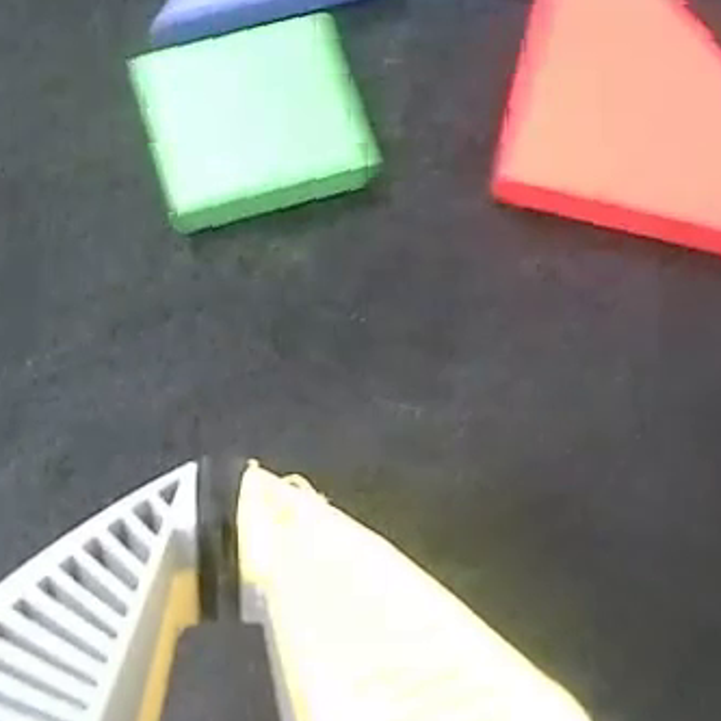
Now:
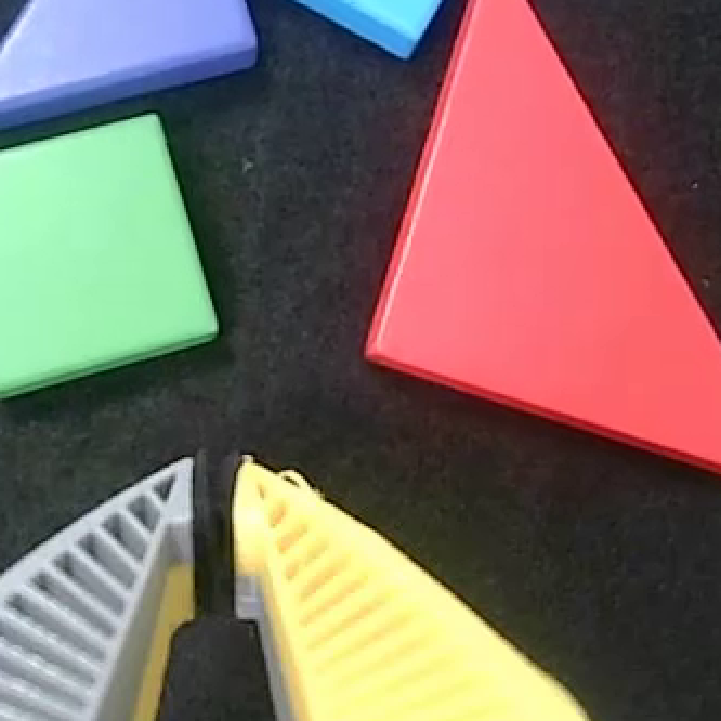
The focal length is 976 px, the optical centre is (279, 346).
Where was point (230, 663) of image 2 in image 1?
[384, 440]
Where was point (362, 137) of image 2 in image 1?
[483, 38]
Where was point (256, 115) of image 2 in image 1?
[394, 28]
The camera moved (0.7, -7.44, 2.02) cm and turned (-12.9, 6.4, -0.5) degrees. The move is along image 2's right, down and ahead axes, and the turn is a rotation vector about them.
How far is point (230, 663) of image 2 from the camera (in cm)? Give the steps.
Same point in image 1: (384, 440)
Lens distortion: small
Without the rotation = (384, 440) rotated by (12.9, -6.4, 0.5) degrees = (274, 220)
Disparity in y = 220 - 663 = -443 px
Pixels from centre = 220 - 346 = -126 px
Depth = (focal length · move down - pixels from centre · move ahead) / disparity = (976 · (-7.44) - (-126) · 2.02) / (-443) = (-7261.44 - (-254.52)) / (-443) = -7006.92 / (-443) = 15.8 cm
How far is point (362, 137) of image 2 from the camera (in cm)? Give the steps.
Same point in image 1: (483, 38)
Lens distortion: small
Without the rotation = (483, 38) rotated by (12.9, -6.4, 0.5) degrees = (390, -217)
Disparity in y = -217 - 137 = -354 px
Pixels from centre = -217 - 346 = -563 px
Depth = (focal length · move down - pixels from centre · move ahead) / disparity = (976 · (-7.44) - (-563) · 2.02) / (-354) = (-7261.44 - (-1137.26)) / (-354) = -6124.18 / (-354) = 17.3 cm
